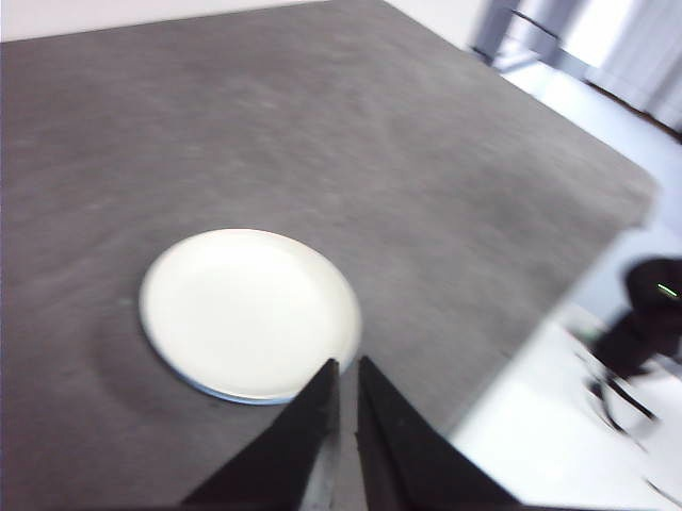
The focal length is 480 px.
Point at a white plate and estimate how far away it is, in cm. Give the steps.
Pixel: (245, 309)
Endpoints: (141, 316), (359, 316)
Size in pixels = 359 - 141 = 218 px
Real size ≈ 21.8 cm
Distance from the camera = focal length · real size / size in pixels = 480 · 21.8 / 218 = 48.0 cm
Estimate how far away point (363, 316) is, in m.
0.530
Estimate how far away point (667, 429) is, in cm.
52.1
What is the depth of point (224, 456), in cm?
40.0
